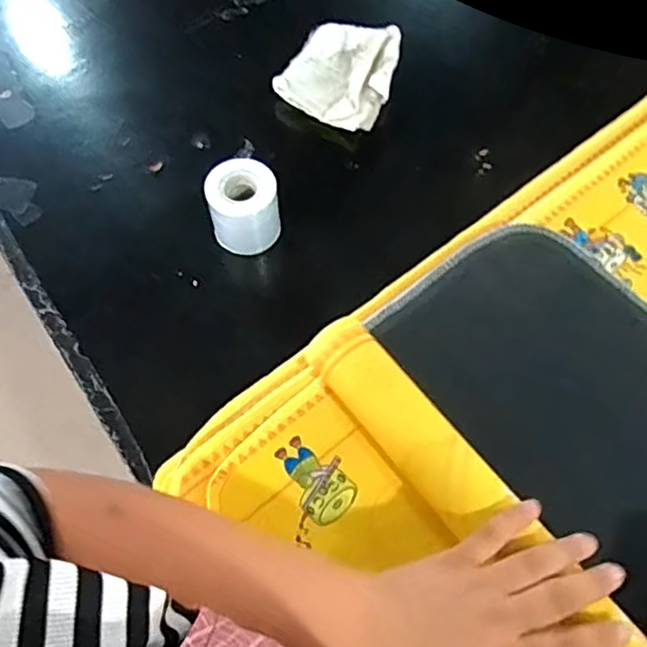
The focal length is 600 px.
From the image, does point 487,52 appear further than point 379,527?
Yes

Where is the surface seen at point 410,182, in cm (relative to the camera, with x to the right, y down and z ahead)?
(9.5, -15.3, 65.6)

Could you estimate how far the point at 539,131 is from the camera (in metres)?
0.67

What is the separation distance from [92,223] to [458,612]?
1.638ft

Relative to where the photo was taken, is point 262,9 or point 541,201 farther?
point 262,9

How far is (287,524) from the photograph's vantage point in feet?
1.50

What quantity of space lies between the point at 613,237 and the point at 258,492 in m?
0.41

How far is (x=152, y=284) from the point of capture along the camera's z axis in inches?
23.01

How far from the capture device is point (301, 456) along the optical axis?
19.02 inches

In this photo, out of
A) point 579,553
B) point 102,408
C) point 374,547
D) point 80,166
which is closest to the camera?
point 579,553

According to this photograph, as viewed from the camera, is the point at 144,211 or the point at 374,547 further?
the point at 144,211

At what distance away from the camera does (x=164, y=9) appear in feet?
2.52

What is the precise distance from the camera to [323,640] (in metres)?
0.34

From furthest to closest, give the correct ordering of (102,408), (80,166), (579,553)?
1. (80,166)
2. (102,408)
3. (579,553)

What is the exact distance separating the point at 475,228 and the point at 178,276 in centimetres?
29.4

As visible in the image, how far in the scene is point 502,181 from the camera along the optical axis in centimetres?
64.9

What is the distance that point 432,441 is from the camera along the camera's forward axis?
440mm

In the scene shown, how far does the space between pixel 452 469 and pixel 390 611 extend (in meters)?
0.11

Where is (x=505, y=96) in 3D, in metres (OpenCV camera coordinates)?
(0.212, -0.265, 0.705)

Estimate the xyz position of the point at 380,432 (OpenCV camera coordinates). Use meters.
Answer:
(0.043, 0.081, 0.453)

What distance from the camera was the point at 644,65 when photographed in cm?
72.2

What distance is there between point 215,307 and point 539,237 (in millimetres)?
309

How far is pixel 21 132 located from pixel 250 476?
48.5 cm
